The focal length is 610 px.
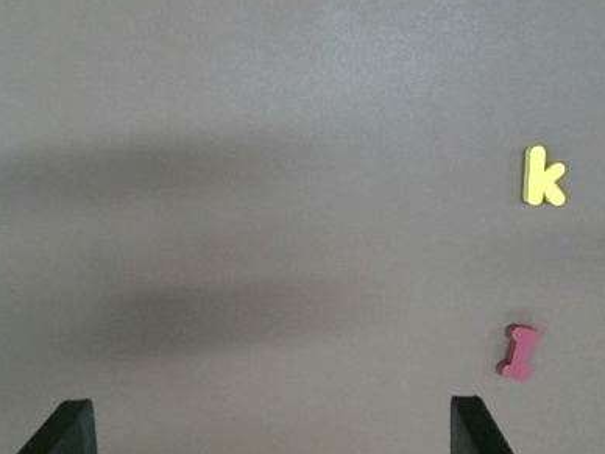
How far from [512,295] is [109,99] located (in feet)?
0.830

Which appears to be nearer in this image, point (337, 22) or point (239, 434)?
point (337, 22)

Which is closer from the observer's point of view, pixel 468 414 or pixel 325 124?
pixel 468 414

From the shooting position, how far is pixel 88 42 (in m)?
0.314

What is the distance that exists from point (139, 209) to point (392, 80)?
0.511 feet

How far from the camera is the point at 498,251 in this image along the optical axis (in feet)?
1.143

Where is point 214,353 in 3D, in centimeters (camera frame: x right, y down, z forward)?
(-5.0, 7.2, 35.1)

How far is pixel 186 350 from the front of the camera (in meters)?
0.350

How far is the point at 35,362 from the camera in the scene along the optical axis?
1.136 ft

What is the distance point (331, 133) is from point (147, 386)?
0.584ft

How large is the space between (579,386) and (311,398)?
16.3cm

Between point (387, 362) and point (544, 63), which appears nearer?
point (544, 63)

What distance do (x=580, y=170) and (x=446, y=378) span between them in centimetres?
14.4

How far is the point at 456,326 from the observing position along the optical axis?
35.6cm

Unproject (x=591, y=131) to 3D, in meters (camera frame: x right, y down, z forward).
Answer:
(0.165, -0.054, 0.338)

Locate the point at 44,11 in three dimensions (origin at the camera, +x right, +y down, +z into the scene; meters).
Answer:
(-0.135, -0.113, 0.310)

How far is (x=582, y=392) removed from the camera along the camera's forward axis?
0.369 metres

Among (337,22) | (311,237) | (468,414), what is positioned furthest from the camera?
(311,237)

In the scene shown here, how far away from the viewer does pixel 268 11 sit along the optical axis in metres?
0.316

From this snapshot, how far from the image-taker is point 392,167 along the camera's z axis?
0.336 metres

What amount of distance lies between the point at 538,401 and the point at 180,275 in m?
0.227

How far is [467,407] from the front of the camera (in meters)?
0.142

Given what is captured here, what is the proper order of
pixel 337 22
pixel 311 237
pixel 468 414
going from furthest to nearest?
pixel 311 237 > pixel 337 22 > pixel 468 414
